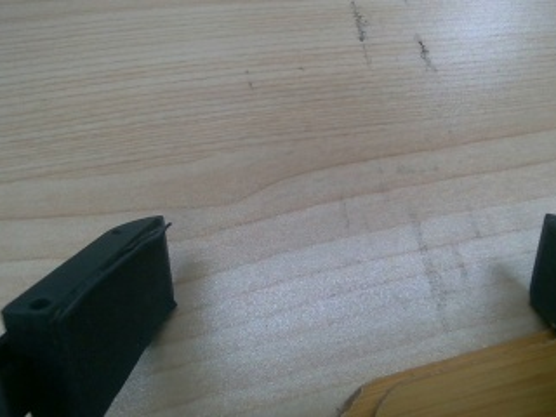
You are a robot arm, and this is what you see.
depth to the table located at <291, 105>:
5.1in
the point at <337, 79> depth (from camera):
5.2in
farther target (the point at <513, 278>, the point at <155, 89>):
The point at <155, 89>
camera range to the point at <452, 344>:
3.6in
which nearer the point at <134, 153> or the point at <480, 332>:
The point at <480, 332>
camera-to-point at <11, 86> distance:
5.6in
